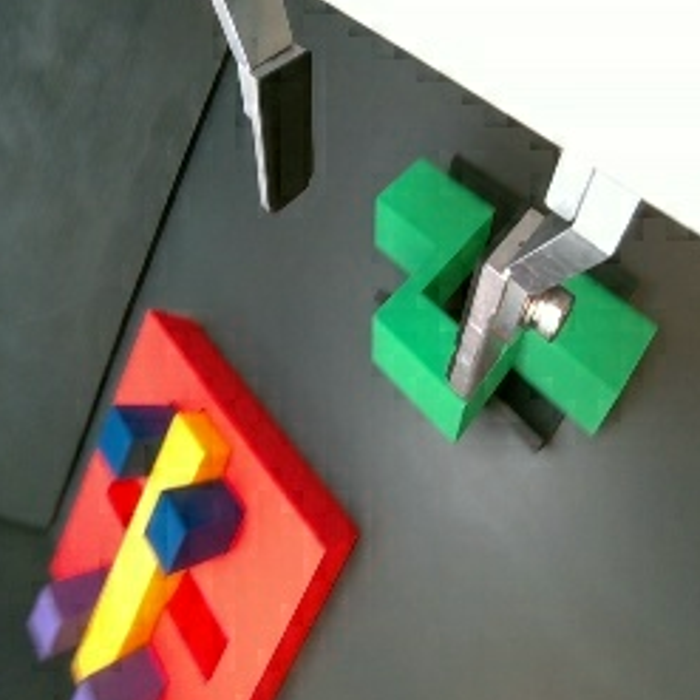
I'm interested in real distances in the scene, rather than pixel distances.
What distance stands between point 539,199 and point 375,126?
0.137m

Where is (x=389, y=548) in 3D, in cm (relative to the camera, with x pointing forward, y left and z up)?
(32.7, -2.9, -11.0)

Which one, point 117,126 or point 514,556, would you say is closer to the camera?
point 514,556

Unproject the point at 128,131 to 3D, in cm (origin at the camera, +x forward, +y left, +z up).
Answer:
(43.5, 22.0, 16.3)

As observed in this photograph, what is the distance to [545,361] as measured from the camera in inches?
9.49

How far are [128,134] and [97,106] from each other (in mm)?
32

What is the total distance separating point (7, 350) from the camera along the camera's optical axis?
46.0 centimetres

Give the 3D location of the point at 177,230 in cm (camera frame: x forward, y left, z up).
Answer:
(46.2, 18.2, 9.4)

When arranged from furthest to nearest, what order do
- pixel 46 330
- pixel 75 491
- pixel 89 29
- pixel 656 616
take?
pixel 75 491, pixel 46 330, pixel 89 29, pixel 656 616

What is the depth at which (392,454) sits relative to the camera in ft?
1.088

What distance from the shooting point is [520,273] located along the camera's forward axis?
10.6 cm

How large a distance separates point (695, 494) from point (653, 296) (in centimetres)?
8.6

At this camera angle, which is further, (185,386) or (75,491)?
(75,491)

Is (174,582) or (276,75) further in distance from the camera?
(174,582)

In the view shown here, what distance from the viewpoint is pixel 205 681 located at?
0.332 meters

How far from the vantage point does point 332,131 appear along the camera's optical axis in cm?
37.8

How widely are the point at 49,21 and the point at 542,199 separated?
0.438 m

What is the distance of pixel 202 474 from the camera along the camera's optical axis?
1.051 feet

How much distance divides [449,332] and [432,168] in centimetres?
10.6

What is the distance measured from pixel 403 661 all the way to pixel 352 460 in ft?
0.373

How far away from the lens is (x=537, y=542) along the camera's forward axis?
0.282m

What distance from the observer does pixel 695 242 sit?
0.255m

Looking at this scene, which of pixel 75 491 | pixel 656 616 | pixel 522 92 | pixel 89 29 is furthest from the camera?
pixel 75 491
